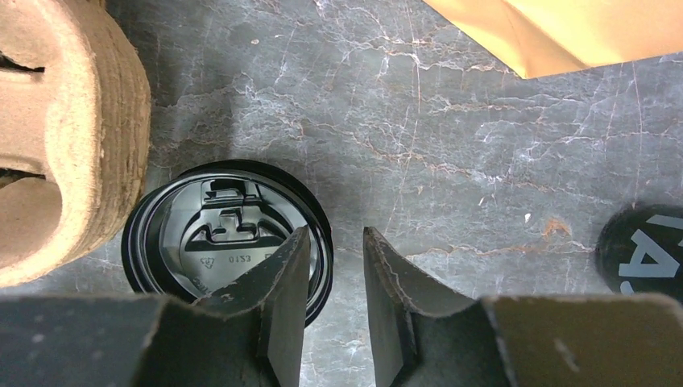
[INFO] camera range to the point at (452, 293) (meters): 0.08
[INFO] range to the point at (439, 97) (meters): 0.19
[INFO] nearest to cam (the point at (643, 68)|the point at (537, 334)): point at (537, 334)
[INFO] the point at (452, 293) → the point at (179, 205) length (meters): 0.13
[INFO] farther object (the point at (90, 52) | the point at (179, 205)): point at (179, 205)
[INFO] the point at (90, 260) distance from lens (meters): 0.19
